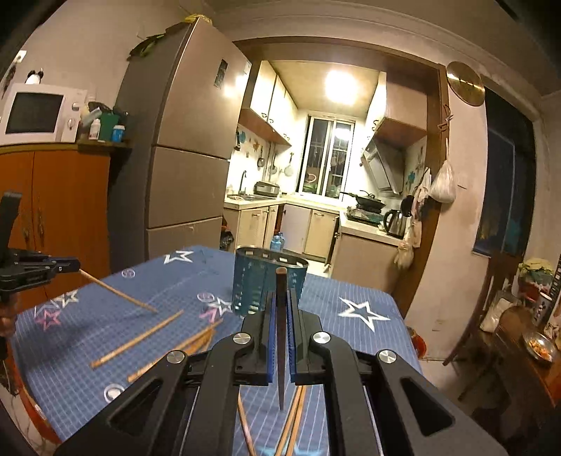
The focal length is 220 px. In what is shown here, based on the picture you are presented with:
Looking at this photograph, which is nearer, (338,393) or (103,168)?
(338,393)

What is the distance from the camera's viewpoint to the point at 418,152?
1.437 m

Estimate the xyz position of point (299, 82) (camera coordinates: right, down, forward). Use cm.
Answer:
(24.0, -192.0, 213.5)

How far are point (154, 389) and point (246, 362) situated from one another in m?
0.034

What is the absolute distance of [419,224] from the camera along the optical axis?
3.848 feet

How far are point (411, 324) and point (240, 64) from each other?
200.3 cm

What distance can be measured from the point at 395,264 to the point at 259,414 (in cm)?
139.2

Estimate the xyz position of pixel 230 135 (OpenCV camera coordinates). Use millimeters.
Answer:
(-287, -605, 1142)

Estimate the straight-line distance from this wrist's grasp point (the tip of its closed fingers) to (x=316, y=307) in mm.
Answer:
429

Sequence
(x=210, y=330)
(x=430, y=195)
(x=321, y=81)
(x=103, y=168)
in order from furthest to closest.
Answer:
(x=321, y=81) > (x=430, y=195) > (x=103, y=168) > (x=210, y=330)

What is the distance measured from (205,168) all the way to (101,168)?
1.781ft

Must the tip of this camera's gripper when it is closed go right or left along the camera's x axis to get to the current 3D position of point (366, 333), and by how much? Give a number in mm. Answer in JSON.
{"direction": "right", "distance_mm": 198}

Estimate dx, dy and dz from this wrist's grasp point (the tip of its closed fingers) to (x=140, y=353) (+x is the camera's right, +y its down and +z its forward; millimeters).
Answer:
(-230, 151, 136)

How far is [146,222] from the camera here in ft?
2.580

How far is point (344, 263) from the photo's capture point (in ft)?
5.078

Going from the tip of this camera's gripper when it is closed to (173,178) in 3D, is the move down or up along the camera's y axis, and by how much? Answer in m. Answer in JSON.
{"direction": "up", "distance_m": 0.302}

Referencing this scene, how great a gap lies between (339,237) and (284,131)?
1.892m

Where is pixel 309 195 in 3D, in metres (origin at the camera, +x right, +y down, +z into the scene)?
(0.484, -0.713, 3.452)

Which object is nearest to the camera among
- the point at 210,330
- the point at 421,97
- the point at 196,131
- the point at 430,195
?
the point at 210,330

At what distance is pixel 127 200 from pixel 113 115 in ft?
1.384

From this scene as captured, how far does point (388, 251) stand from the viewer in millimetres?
1431

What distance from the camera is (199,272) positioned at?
2.006ft

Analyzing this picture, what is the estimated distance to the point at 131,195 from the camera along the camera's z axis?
806 millimetres

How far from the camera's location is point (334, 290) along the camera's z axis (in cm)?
64.4

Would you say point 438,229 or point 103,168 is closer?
point 103,168

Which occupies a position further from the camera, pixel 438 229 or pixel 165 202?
pixel 438 229

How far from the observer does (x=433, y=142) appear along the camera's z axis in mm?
1063
